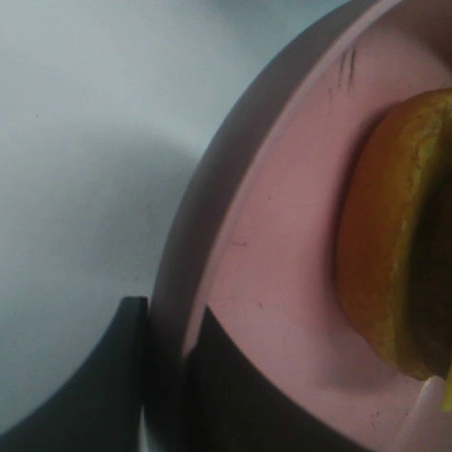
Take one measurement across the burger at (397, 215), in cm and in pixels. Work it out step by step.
Actual span ≈ 8.7 cm
Opposite edges: (397, 104), (397, 368)
Apparent span = 368 - 104 = 264 px
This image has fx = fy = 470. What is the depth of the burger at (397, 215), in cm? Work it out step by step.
Depth = focal length · actual span / apparent span = 470 · 8.7 / 264 = 15.5 cm
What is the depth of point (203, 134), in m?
0.331
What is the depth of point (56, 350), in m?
0.272
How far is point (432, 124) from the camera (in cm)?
14.8
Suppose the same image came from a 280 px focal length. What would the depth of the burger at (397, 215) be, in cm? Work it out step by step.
Depth = focal length · actual span / apparent span = 280 · 8.7 / 264 = 9.2 cm
